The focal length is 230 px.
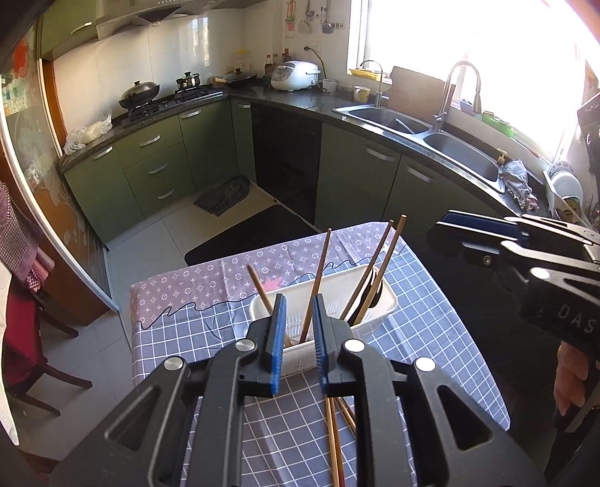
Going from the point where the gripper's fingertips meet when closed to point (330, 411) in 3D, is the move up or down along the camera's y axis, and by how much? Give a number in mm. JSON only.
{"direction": "down", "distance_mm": 202}

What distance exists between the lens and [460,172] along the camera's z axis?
1.976 feet

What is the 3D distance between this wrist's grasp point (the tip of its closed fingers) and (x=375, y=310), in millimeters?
129

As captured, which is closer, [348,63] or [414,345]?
[414,345]

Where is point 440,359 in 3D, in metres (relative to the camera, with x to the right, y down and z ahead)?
(0.249, 0.199, 0.311)

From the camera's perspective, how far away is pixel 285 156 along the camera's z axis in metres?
1.276

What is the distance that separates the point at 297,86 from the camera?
1.244 metres

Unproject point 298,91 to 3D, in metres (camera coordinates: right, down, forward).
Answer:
(0.003, -1.012, 1.275)

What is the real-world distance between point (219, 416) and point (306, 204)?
1.384 meters

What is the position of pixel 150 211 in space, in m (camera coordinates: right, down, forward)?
(-1.120, -0.260, 1.492)

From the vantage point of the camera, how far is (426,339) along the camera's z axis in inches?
13.35

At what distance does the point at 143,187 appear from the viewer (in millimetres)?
1334

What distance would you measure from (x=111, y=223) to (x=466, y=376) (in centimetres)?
197.7

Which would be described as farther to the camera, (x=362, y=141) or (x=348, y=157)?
(x=348, y=157)

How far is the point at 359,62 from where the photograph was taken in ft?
3.713

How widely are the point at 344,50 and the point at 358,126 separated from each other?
0.865 metres

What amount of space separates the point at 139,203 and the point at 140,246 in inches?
12.36

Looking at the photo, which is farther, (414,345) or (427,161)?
(427,161)

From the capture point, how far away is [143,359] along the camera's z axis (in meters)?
0.300

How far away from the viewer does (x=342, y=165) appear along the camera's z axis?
996mm

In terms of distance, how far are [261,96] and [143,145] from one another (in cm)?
81.9

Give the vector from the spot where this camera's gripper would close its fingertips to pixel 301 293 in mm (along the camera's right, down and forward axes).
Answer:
(4, 16, 111)

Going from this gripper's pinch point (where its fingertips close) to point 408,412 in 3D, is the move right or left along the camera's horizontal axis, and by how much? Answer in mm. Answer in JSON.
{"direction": "right", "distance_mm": 37}

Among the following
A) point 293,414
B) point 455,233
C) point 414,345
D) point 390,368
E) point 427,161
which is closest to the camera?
point 390,368

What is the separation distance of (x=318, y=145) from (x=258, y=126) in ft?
1.731

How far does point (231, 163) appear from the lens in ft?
5.838

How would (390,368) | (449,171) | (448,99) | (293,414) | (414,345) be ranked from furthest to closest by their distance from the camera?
1. (448,99)
2. (449,171)
3. (414,345)
4. (293,414)
5. (390,368)
